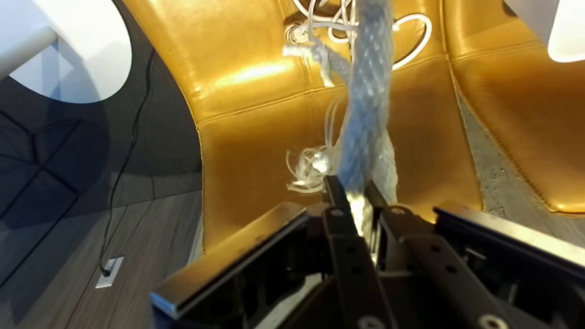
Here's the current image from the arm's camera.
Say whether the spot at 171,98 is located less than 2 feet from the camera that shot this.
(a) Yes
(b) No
(b)

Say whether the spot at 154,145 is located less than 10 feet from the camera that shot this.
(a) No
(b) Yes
(b)

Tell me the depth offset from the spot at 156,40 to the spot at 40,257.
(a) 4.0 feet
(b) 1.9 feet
(a)

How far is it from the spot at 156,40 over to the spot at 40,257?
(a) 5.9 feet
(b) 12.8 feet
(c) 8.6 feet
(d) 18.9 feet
(a)

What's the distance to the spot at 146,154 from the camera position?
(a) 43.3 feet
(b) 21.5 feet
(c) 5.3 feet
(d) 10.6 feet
(c)

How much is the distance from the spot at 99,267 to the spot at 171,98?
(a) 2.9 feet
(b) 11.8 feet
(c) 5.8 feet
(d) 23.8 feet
(a)

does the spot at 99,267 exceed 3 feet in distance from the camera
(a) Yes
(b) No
(a)

